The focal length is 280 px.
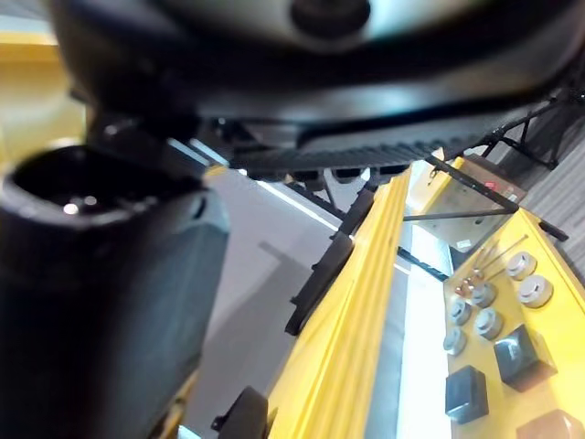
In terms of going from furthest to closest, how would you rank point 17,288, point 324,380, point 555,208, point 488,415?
1. point 555,208
2. point 488,415
3. point 324,380
4. point 17,288

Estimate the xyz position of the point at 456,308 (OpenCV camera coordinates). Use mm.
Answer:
(557, 285, 990)

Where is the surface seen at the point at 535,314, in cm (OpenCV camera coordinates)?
(59.1, 21.4, 69.6)

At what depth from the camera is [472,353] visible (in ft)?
2.649

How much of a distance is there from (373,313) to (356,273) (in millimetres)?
56

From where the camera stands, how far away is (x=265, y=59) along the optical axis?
0.141 feet

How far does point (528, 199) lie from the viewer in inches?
53.86

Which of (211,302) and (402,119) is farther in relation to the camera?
(211,302)

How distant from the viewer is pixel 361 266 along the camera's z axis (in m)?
0.326

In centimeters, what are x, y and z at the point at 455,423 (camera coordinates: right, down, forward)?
(39.8, 49.9, 71.2)

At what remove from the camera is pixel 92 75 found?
0.156ft

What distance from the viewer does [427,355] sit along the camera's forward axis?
97.7 centimetres

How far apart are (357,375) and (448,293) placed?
103.1cm

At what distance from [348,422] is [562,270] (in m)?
0.807

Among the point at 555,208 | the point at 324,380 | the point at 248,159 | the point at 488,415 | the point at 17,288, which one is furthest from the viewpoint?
the point at 555,208

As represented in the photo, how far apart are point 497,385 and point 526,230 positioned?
20.23 inches

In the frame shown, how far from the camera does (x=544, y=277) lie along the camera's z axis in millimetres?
711

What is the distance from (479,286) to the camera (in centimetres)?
95.1

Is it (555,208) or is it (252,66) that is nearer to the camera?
(252,66)

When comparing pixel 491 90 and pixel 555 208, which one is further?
pixel 555 208

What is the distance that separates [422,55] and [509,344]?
83.8cm

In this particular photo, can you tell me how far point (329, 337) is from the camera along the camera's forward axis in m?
0.250

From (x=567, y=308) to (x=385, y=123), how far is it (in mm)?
855
